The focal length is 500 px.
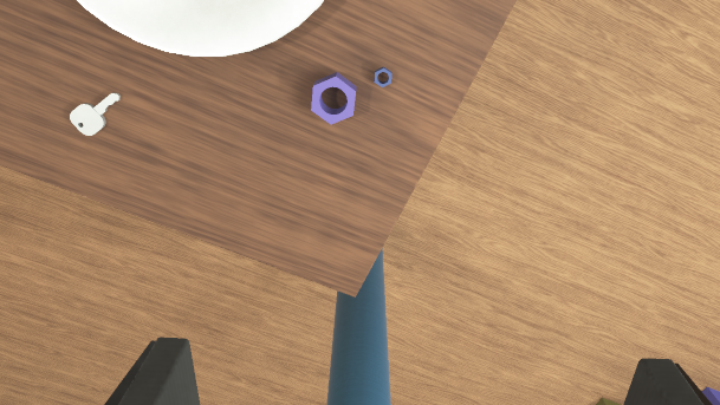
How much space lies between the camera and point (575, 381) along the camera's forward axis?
1372 millimetres

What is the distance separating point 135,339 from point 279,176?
111.9cm

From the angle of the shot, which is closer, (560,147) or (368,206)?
(368,206)

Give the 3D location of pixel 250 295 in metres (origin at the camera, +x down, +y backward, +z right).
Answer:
(0.236, -1.260, -0.278)

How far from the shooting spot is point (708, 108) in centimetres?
103.6

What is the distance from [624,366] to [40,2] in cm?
148.9

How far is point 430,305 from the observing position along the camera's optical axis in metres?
1.265

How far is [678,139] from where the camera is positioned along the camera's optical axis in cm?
106.7

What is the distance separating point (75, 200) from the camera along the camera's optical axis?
3.770 feet

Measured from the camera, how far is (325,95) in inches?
15.27

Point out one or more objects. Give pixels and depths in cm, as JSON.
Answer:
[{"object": "nut", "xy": [383, 83], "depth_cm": 37.8}, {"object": "key", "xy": [92, 115], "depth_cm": 39.3}]

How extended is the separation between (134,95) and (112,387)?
128.7cm

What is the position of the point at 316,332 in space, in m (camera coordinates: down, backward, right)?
(0.341, -1.308, -0.115)

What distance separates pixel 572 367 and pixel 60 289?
1353mm

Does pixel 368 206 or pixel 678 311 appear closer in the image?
pixel 368 206

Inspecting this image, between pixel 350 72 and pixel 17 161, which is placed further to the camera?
pixel 17 161

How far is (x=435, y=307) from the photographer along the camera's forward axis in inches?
49.94

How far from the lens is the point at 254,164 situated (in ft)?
1.358
